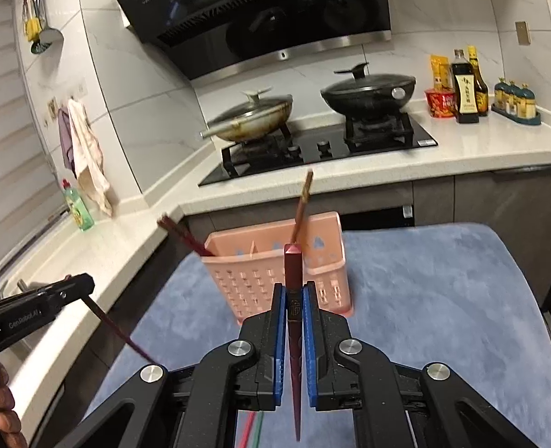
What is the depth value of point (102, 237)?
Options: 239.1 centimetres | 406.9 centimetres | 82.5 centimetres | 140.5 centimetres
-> 82.5 centimetres
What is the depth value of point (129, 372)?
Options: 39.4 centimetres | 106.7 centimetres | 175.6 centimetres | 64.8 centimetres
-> 39.4 centimetres
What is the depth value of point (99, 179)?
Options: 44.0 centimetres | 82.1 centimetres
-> 82.1 centimetres
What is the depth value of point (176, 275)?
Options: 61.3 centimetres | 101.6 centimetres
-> 61.3 centimetres
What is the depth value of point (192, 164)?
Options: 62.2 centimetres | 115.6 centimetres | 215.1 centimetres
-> 115.6 centimetres
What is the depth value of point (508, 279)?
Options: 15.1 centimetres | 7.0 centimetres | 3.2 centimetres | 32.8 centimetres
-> 32.8 centimetres
